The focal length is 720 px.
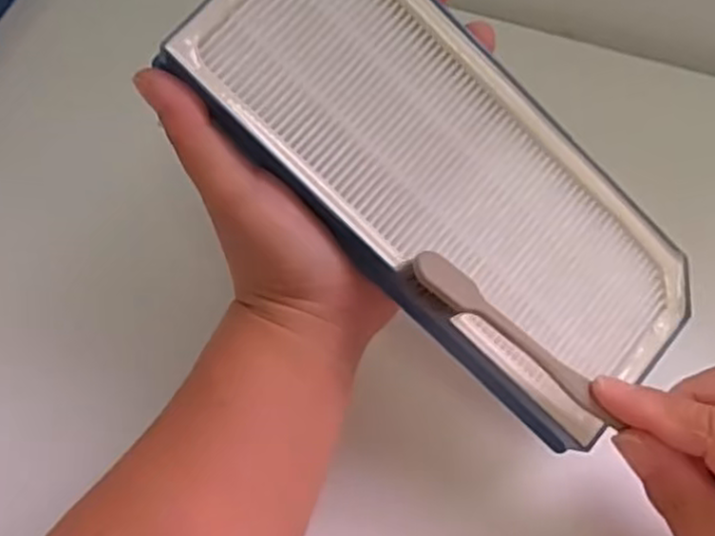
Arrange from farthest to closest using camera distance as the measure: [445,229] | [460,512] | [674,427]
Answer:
1. [460,512]
2. [445,229]
3. [674,427]

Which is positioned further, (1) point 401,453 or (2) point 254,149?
(1) point 401,453

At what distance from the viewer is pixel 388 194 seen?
10.10 inches

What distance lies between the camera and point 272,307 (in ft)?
0.817

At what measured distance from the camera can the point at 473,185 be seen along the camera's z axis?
0.265 meters

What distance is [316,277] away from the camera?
0.249 metres

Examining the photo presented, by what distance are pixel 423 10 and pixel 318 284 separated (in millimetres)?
105

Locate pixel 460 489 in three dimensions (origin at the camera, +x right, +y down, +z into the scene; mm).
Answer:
(43, 95, 305)

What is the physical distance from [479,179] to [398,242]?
39mm

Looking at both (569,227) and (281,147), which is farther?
(569,227)

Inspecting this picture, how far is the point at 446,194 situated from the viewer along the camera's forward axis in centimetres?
26.2

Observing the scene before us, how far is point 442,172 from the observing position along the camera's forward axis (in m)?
0.263

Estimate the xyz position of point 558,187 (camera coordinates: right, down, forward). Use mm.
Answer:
(73, -29, 273)

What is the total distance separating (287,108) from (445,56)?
0.062 meters

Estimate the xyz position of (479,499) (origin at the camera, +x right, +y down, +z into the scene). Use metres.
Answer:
(0.051, 0.098, 0.303)

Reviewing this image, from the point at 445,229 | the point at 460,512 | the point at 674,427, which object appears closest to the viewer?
the point at 674,427

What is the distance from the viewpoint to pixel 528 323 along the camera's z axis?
264mm

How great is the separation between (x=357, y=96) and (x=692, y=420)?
0.501 ft

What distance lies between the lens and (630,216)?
280 millimetres

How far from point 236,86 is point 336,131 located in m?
0.037

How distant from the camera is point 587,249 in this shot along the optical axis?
10.80 inches

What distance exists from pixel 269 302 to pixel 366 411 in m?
0.095
